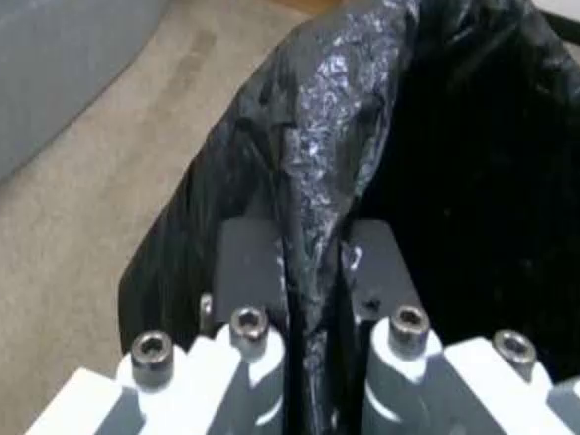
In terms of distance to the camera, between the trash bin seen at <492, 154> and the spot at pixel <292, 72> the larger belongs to the trash bin seen at <492, 154>.
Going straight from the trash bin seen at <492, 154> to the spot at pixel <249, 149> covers 146 mm.
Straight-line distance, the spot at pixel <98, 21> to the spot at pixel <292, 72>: 716 mm.
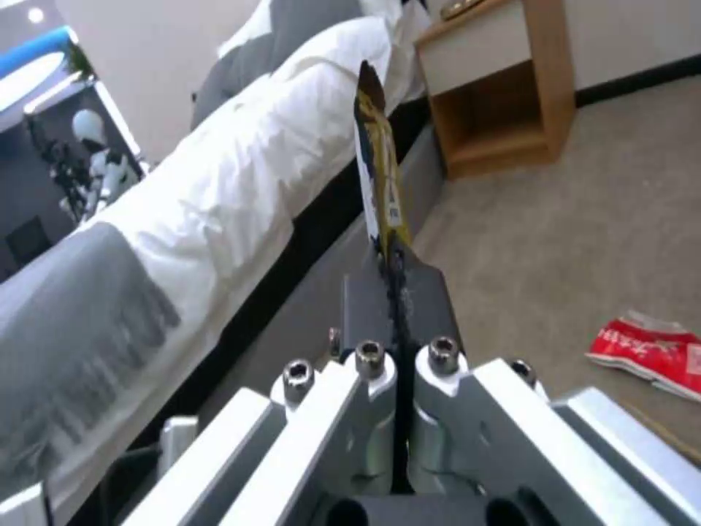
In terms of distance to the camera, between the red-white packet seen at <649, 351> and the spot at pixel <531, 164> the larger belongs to the spot at pixel <531, 164>.
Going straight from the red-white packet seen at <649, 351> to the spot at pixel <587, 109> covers 949 mm.
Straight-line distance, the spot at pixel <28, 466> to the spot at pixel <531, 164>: 1437 mm.
